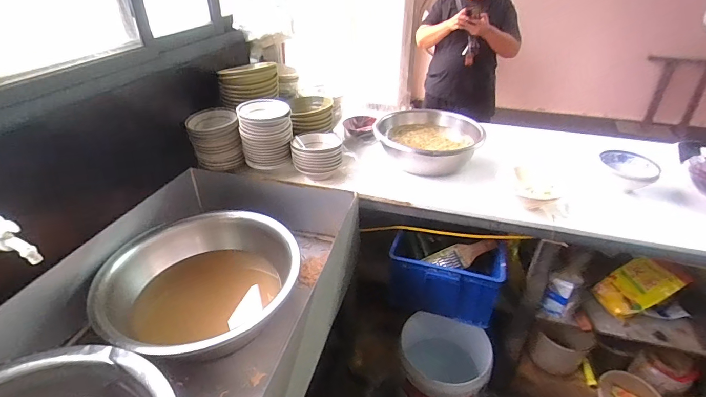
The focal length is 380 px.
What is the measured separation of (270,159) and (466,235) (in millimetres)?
701

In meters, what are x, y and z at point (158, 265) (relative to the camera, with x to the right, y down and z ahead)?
(-0.524, 0.181, 1.024)

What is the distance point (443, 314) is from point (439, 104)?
4.334 feet

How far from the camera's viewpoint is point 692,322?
119.1cm

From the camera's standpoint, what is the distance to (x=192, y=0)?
124.1cm

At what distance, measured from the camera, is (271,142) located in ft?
4.104

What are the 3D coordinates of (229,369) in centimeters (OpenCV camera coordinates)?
(-29.8, 41.3, 91.7)

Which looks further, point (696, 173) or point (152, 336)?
point (152, 336)

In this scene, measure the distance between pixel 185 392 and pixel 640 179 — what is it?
147.2cm

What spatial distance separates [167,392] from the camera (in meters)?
0.681

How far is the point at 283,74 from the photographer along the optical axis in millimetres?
1515

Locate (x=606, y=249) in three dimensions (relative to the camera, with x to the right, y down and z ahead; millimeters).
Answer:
(785, 160, 1180)

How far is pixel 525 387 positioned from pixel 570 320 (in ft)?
1.284

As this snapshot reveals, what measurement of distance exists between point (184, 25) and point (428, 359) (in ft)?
4.544

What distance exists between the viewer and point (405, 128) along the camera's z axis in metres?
1.518

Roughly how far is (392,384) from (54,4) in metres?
1.580

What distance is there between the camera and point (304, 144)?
4.160 feet

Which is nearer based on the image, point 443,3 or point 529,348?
point 529,348

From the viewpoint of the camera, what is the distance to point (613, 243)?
1120mm

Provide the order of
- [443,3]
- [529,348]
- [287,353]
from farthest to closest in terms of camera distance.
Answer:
1. [443,3]
2. [529,348]
3. [287,353]

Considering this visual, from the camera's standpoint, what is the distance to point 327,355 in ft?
4.872

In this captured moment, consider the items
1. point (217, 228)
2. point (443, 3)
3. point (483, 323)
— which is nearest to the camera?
point (217, 228)
